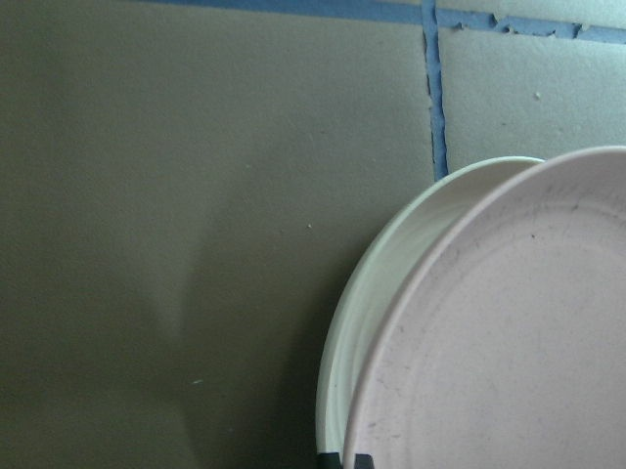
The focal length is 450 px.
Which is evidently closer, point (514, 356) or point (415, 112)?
point (514, 356)

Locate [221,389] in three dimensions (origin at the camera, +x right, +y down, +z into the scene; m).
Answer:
(-0.039, 0.064, 0.191)

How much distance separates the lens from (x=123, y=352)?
0.174m

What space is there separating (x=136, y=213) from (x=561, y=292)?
0.188m

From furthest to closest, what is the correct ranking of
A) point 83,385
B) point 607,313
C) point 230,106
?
point 607,313
point 230,106
point 83,385

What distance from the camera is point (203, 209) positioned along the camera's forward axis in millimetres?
186

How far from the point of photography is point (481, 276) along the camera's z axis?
7.73 inches

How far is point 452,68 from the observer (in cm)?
24.0

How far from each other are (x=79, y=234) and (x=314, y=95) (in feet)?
0.372

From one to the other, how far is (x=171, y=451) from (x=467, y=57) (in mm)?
239

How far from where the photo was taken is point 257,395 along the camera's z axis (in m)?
0.199

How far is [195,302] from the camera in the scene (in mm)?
185

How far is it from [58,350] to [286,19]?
0.531ft

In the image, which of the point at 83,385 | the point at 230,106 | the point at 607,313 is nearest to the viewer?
the point at 83,385

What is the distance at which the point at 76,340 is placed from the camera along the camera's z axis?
0.167 meters

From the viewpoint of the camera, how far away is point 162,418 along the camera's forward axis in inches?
7.14

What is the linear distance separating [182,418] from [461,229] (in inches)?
5.43

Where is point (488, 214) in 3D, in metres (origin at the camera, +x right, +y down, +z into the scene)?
(0.073, -0.009, 0.189)

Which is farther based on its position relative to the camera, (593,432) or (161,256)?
(593,432)

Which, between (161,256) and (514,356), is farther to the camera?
(514,356)

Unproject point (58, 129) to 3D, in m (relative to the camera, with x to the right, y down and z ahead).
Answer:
(-0.091, -0.038, 0.162)

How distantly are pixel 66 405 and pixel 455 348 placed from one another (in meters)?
0.154

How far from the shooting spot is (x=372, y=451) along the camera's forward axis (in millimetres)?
180
